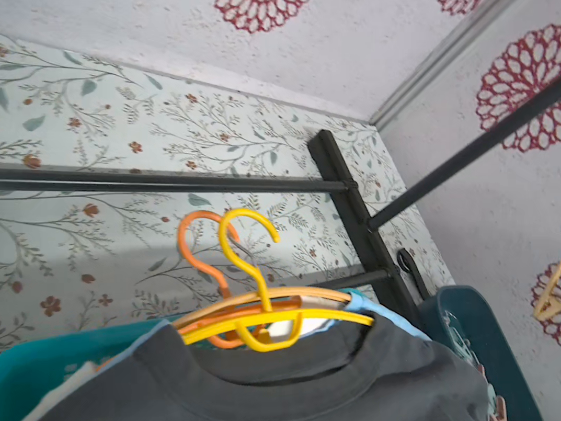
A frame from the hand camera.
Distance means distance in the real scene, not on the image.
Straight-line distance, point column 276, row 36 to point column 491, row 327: 59 centimeters.
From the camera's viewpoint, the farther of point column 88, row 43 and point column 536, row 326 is point column 536, row 326.
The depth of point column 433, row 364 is 31 centimeters.
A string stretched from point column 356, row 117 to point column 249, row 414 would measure 76 centimeters.
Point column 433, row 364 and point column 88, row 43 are 56 centimeters apart.
